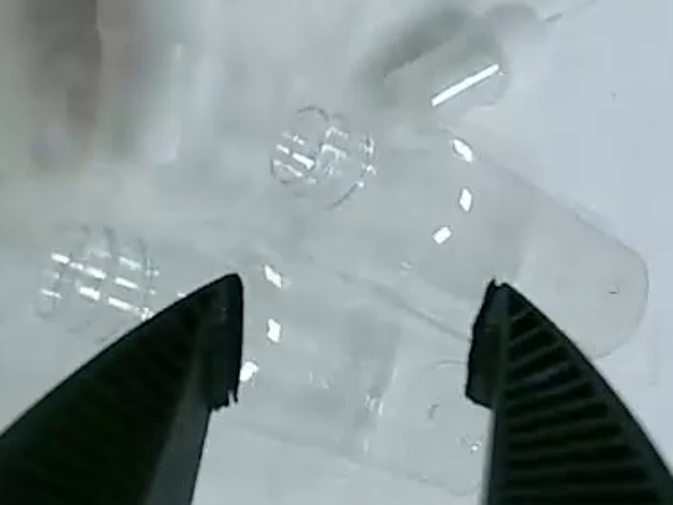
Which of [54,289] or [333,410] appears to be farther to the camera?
[333,410]

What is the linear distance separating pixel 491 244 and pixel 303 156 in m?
0.07

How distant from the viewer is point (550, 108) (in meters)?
0.25

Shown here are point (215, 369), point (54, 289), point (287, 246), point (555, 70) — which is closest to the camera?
point (215, 369)

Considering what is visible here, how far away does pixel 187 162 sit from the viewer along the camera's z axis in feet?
0.56

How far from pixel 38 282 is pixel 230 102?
5.7cm

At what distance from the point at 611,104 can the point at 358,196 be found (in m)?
0.11

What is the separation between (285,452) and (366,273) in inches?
1.93

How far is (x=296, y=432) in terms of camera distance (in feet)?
0.66

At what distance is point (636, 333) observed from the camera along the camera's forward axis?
29.3 cm

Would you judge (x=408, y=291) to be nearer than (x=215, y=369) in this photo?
No

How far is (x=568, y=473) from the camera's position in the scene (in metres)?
0.10

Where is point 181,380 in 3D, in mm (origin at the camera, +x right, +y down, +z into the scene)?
(-22, 18, 113)

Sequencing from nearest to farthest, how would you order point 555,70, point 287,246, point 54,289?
point 54,289, point 287,246, point 555,70

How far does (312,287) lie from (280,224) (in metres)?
0.02

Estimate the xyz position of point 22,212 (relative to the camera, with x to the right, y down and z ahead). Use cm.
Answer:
(-6.0, -0.8, 15.1)

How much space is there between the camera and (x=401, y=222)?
21.5 cm

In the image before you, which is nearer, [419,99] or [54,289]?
[54,289]

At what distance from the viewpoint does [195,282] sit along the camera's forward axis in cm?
17.7

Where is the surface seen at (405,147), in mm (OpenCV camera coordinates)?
(18, -28, 212)

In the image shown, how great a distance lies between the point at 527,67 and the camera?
0.791ft

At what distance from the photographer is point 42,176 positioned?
0.500ft
